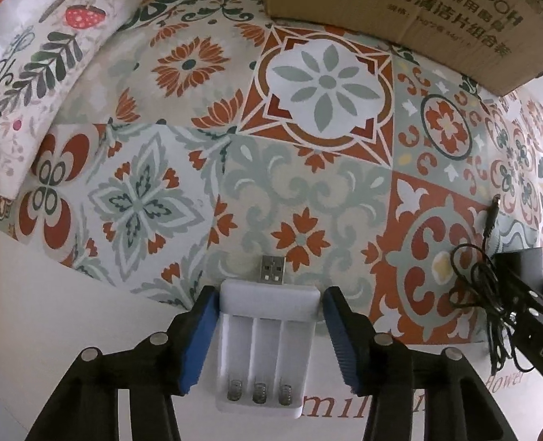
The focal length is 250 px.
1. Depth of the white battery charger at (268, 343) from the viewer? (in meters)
About 0.113 m.
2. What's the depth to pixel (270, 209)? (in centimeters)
About 12.9 cm.
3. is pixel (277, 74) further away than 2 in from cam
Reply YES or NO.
YES.
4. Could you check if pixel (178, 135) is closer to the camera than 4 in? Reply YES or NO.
NO.
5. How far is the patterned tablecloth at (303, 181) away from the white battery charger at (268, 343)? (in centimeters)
About 8.6 cm.
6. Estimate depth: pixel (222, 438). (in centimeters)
About 11.4 cm.
